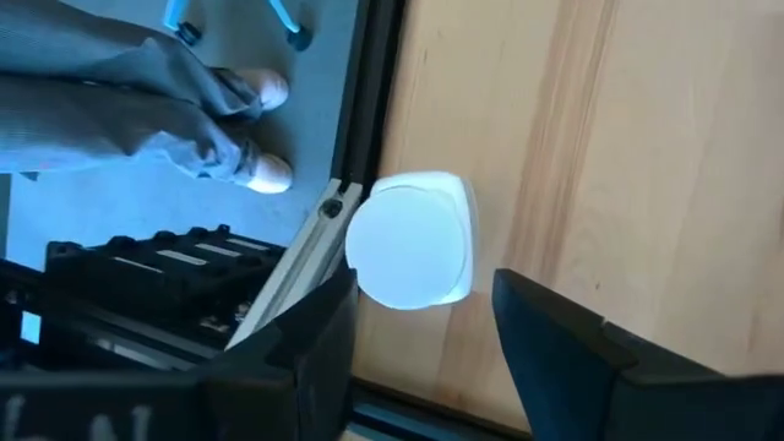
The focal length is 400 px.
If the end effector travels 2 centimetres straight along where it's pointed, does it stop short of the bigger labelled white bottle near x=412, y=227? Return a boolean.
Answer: False
